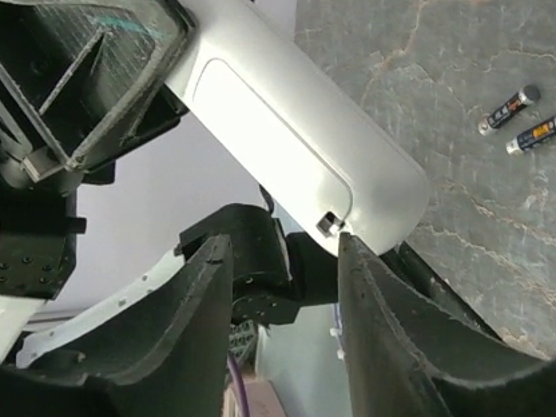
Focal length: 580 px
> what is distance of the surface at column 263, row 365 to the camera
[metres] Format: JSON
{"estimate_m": 0.864}
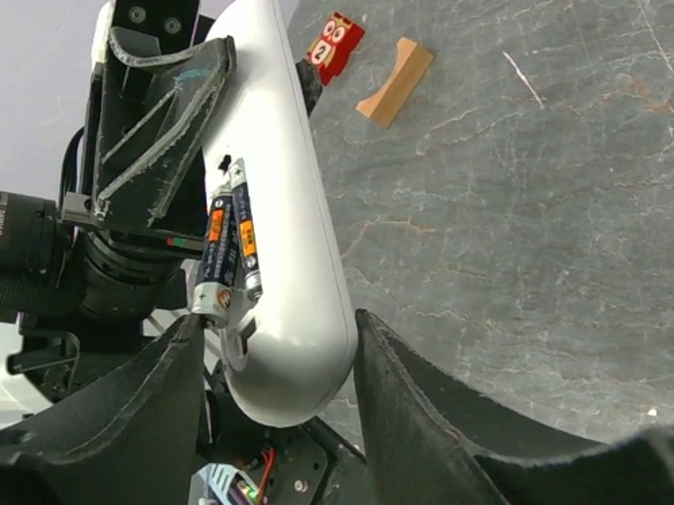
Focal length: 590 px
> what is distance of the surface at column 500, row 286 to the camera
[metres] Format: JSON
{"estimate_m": 0.414}
